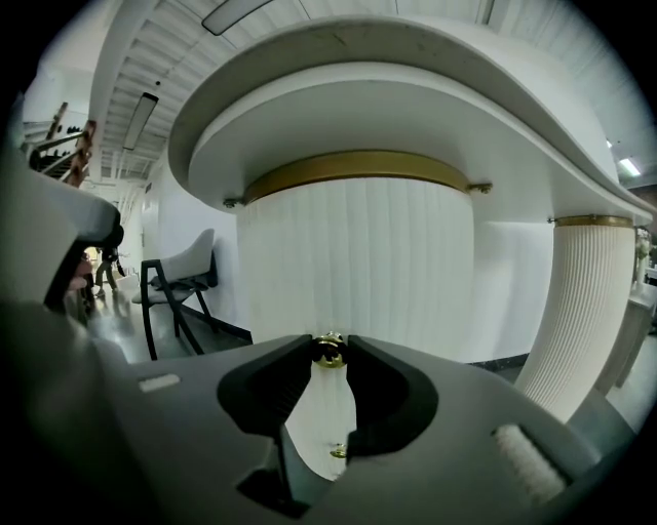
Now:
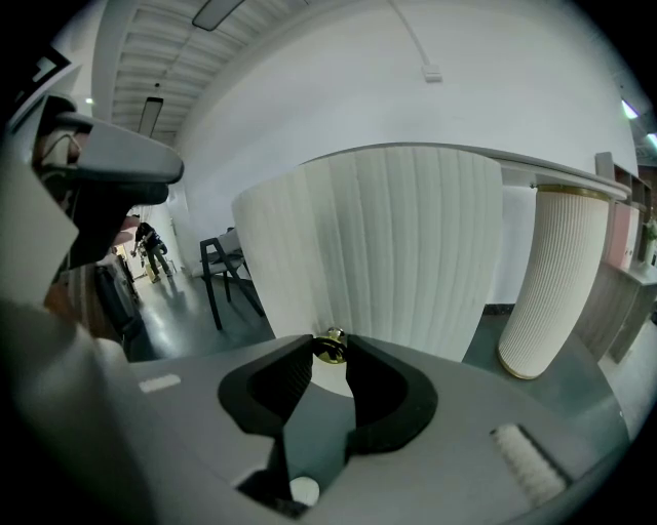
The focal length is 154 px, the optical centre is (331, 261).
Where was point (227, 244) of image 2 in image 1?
[170, 270]
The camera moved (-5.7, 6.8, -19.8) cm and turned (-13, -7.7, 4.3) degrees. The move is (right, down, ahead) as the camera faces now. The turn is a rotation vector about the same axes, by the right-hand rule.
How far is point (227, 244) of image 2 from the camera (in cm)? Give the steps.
Same point in image 1: (170, 270)
Lens distortion: too large to triangulate
Depth ≈ 83.6 cm
